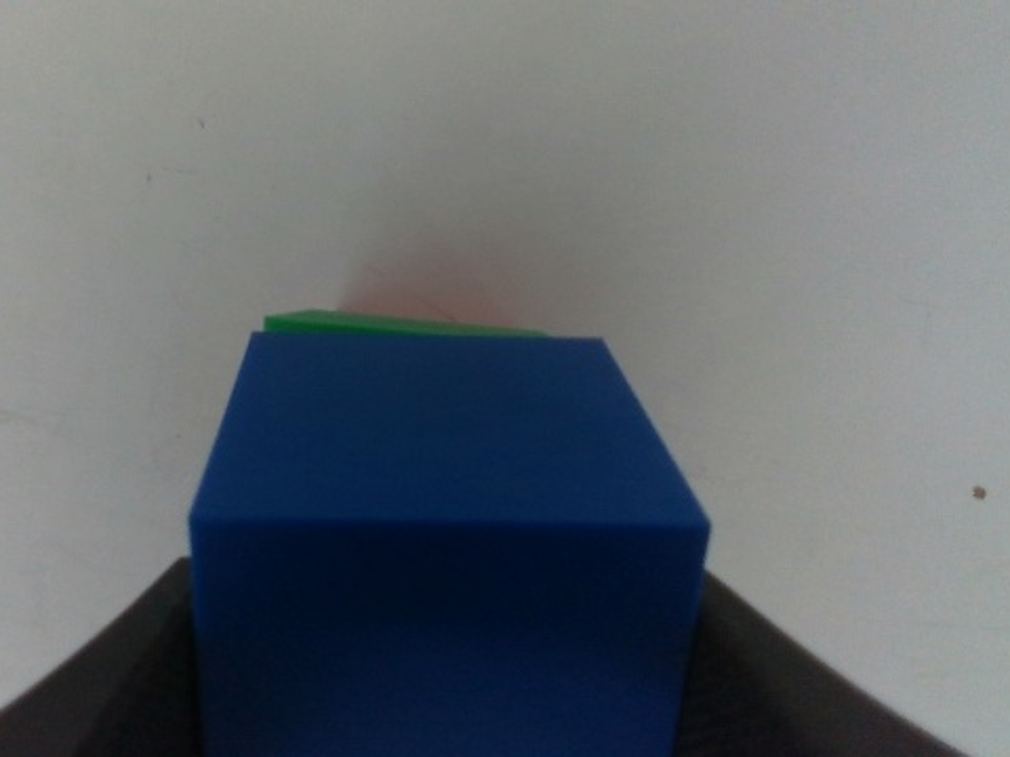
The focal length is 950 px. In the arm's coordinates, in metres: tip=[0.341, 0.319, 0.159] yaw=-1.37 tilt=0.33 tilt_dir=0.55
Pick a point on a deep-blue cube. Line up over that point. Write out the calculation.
Deep-blue cube: pixel (451, 526)
Going straight down, the gripper lands at: (432, 630)
Error right in the picture ≈ 0.003 m
Error up in the picture ≈ 0.017 m
Picture right, in the arm's axes = (cos(yaw), sin(yaw)) = (cos(-1.37), sin(-1.37)) = (0.199, -0.980)
Picture up, in the arm's axes = (-sin(yaw), cos(yaw)) = (0.980, 0.199)
Move = error right × picture right + error up × picture up = 0.003 × (0.199, -0.980) + 0.017 × (0.980, 0.199) = (0.017, 0.000) m
Goal = tip + move = (0.341, 0.319) + (0.017, 0.000) = (0.358, 0.319) m
Length of the move = √(0.017² + 0.000²) = 0.017 m
Lined up to begin with (within 0.02 m)? 0.017 < 0.02, so yes
